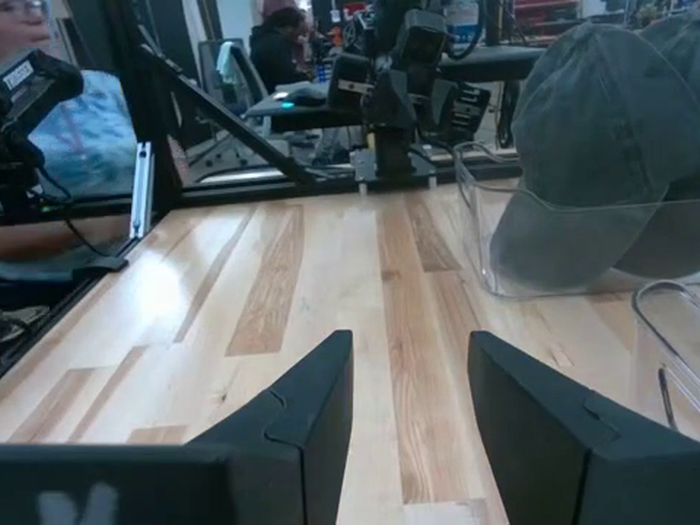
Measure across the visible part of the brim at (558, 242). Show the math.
Actual size: about 11.1 cm
Edge pixels: (493, 236), (626, 250)
Apparent size = sqrt((626 - 493)^2 + (250 - 236)^2) = 134 px
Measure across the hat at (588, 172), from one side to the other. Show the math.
Actual size: about 14.1 cm
Edge pixels: (518, 106), (644, 225)
Apparent size = sqrt((644 - 518)^2 + (225 - 106)^2) = 173 px
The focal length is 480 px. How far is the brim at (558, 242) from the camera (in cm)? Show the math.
Distance from the camera = focal length * actual size / apparent size = 480 * 11.1 / 134 = 39.8 cm
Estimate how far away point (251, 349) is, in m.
0.394
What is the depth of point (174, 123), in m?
0.727
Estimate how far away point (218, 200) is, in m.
0.756
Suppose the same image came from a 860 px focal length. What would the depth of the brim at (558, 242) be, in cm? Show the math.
Distance from the camera = focal length * actual size / apparent size = 860 * 11.1 / 134 = 71.2 cm
